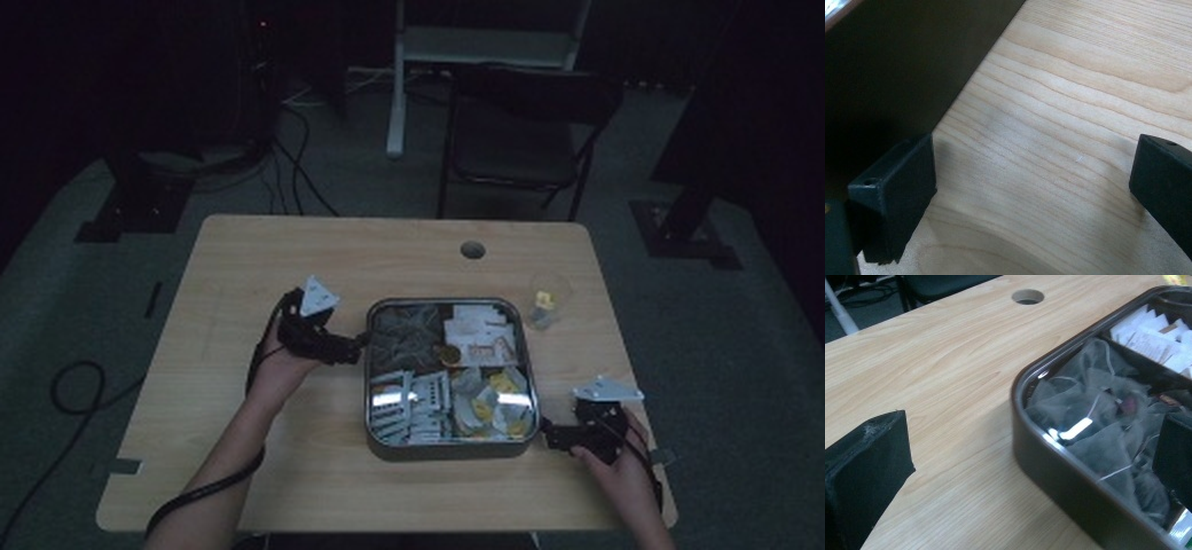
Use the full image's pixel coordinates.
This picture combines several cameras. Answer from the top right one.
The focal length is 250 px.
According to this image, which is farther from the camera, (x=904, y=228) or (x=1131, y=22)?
(x=1131, y=22)

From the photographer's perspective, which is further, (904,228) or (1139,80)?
(1139,80)

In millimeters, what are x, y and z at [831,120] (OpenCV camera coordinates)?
(-44, -4, 61)

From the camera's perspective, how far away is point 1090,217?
9.5 centimetres

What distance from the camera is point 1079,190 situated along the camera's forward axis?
100 millimetres

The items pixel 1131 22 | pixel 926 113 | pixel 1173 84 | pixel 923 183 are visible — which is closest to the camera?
pixel 923 183

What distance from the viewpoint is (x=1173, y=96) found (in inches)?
4.74

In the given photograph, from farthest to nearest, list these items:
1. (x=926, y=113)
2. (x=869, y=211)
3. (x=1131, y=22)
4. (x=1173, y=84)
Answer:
(x=1131, y=22) → (x=1173, y=84) → (x=926, y=113) → (x=869, y=211)

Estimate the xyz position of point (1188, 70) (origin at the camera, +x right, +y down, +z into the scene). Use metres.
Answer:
(0.093, -0.035, 0.128)

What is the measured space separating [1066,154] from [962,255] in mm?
57

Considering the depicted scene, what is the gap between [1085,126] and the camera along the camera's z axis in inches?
4.46

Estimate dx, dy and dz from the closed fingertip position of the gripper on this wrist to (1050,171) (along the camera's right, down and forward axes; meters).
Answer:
(0.009, 0.008, -0.009)

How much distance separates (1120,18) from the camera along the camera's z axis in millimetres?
148

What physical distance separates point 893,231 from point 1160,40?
0.517 feet

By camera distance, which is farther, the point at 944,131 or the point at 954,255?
the point at 944,131

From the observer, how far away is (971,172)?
4.08 inches

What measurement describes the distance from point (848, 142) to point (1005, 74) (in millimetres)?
80

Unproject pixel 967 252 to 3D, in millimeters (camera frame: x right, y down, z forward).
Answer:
(-15, 42, 90)

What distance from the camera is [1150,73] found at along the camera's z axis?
12.8 cm

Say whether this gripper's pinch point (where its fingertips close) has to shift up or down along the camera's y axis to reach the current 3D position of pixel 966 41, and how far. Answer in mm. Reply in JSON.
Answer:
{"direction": "up", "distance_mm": 48}

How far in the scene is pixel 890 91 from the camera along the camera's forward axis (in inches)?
2.99

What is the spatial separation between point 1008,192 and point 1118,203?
4.3cm

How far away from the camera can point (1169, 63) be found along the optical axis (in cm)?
13.1

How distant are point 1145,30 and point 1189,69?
33 millimetres

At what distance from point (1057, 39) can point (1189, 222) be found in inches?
4.30

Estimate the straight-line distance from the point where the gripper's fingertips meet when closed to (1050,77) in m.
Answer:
0.042

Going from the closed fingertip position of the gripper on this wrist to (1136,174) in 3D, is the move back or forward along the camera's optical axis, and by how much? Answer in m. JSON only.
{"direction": "back", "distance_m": 0.024}
